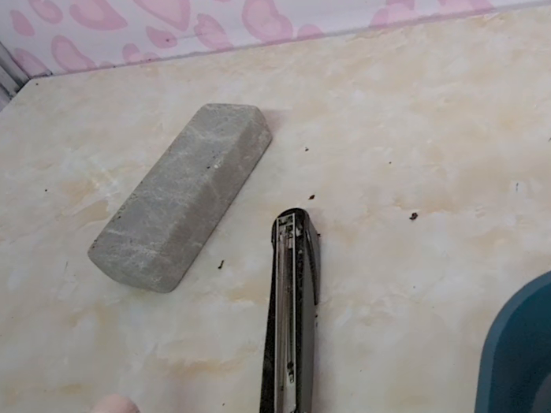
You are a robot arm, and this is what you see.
how far away is the point at 5,213 from the point at 463,232
(in millimeters) 457
Distance of the point at 5,213 from the lens in millimeters? 601
For the point at 70,152 and the point at 238,412, which is farther from the camera? point at 70,152
Where along the depth axis is the point at 272,307, counting from the camera in millimeters? 336
Give the 3D distance separating the point at 406,148 and the point at 372,99. (in millimeters) 77
